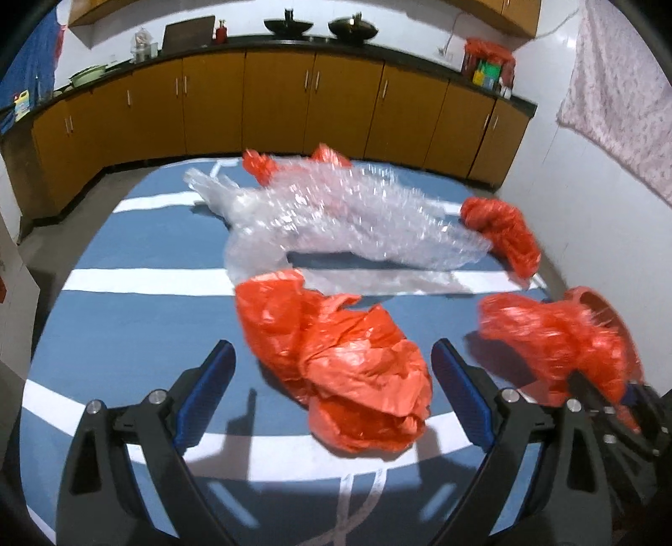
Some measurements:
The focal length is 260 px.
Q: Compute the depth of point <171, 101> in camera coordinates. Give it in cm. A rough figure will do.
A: It's 104 centimeters away.
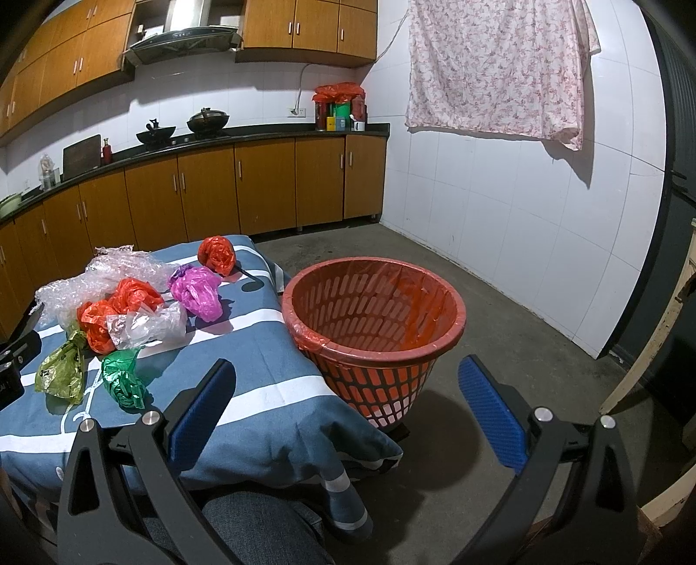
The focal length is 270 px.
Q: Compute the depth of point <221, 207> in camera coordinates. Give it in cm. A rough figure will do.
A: It's 160 centimeters away.
